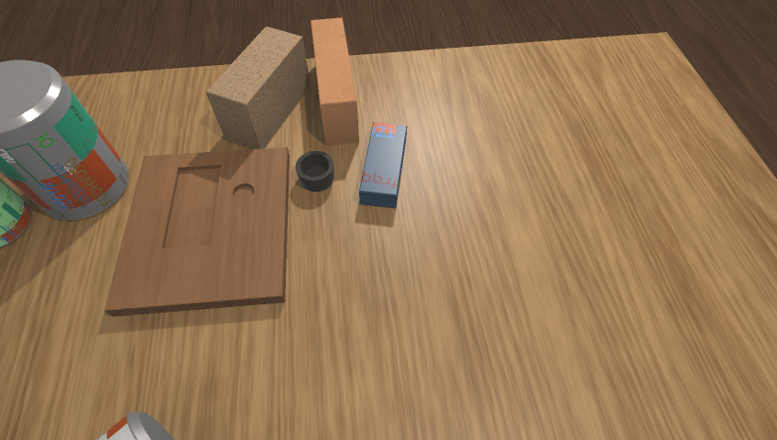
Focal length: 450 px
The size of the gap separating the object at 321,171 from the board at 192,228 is 9 mm.
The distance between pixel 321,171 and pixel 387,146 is 64 mm.
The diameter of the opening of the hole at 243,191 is 18 mm.
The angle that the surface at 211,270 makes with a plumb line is 90°.
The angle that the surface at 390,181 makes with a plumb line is 90°.
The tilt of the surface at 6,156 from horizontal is 90°.
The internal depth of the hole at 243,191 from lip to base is 4 mm.
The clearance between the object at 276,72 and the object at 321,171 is 46 mm.
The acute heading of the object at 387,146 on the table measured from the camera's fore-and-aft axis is 6°.
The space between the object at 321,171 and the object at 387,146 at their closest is 26 mm.
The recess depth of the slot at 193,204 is 4 mm.
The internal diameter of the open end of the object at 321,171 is 26 mm.
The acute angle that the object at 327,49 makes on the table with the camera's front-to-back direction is 10°.
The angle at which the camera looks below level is 57°.
